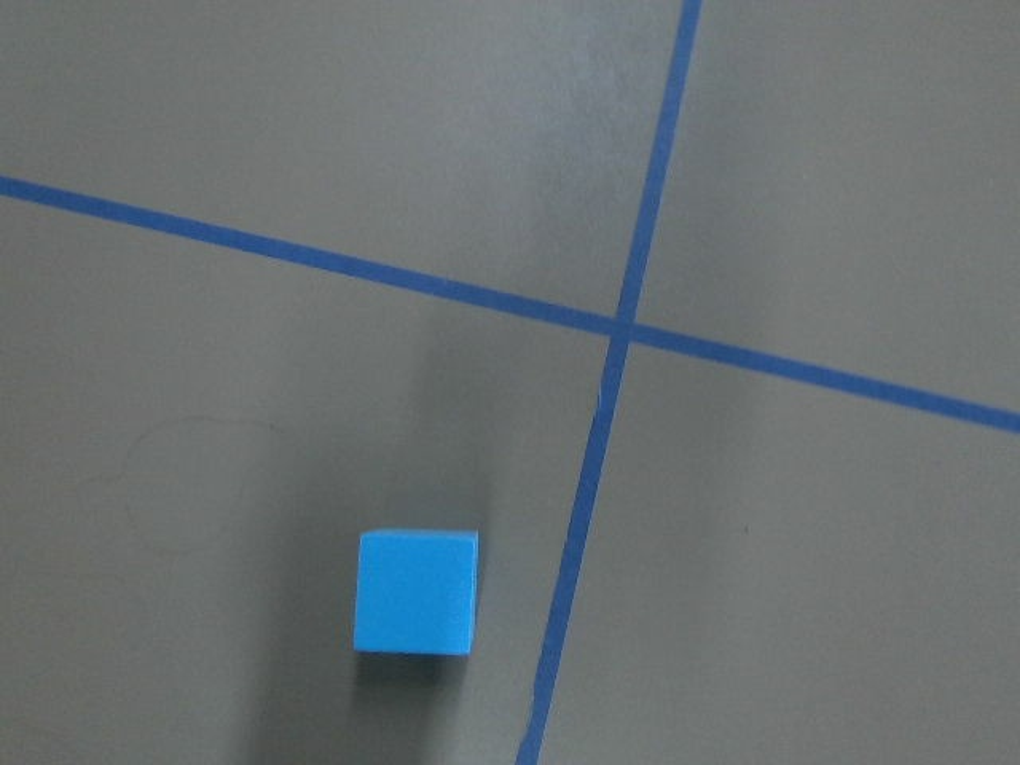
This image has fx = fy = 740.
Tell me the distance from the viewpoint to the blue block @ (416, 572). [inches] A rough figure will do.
Its depth is about 13 in.

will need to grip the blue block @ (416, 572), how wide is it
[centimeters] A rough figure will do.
Close to 5 cm.

